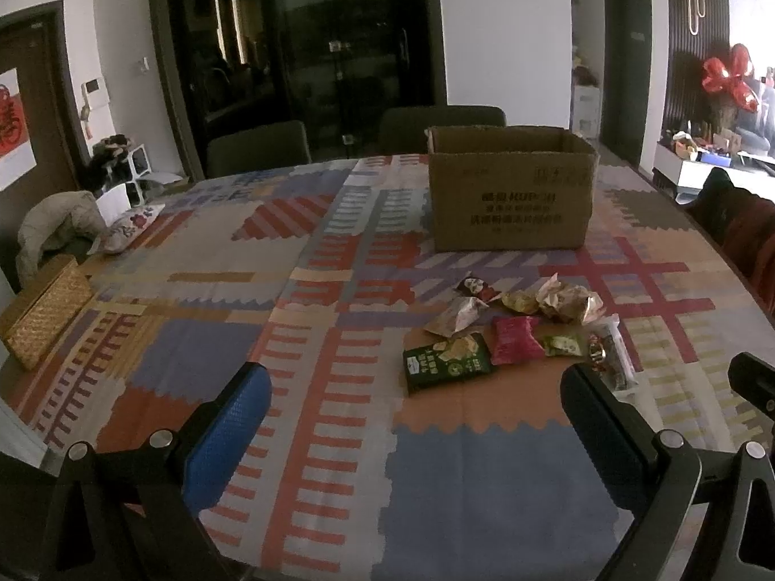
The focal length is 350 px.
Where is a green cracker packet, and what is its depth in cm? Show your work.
Location: (462, 358)
Endpoints: (405, 372), (488, 351)
Size in pixels = sqrt((488 - 405)**2 + (372 - 351)**2) = 86 px
Physical size ~ 8.6 cm
Depth = focal length * physical size / size in pixels = 350 * 8.6 / 86 = 35.0 cm
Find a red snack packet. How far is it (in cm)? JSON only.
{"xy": [516, 345], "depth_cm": 33.3}
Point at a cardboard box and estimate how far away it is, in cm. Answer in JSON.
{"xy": [503, 186], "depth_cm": 43.8}
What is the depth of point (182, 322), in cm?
42.6
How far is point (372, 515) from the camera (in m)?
0.23
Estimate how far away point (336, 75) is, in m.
1.53
